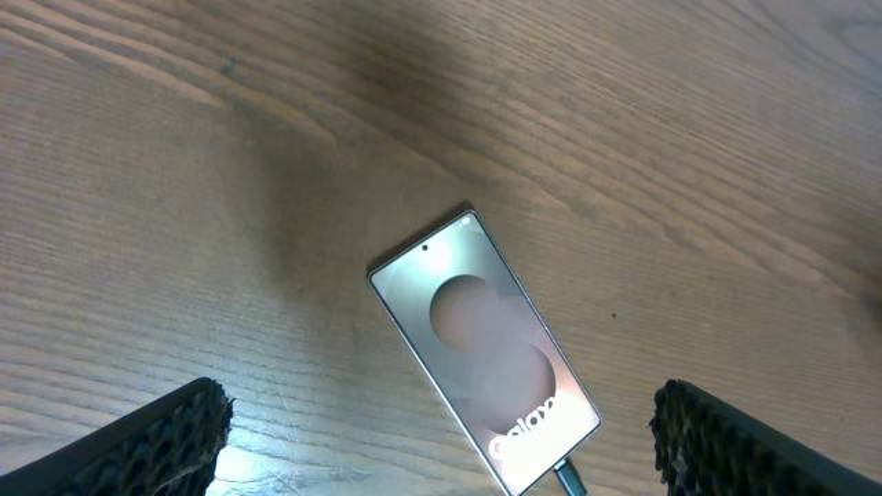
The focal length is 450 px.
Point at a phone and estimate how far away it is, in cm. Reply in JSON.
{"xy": [445, 284], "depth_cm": 26.5}
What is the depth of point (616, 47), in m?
0.334
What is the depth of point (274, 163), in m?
0.253
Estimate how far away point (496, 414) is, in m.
0.266
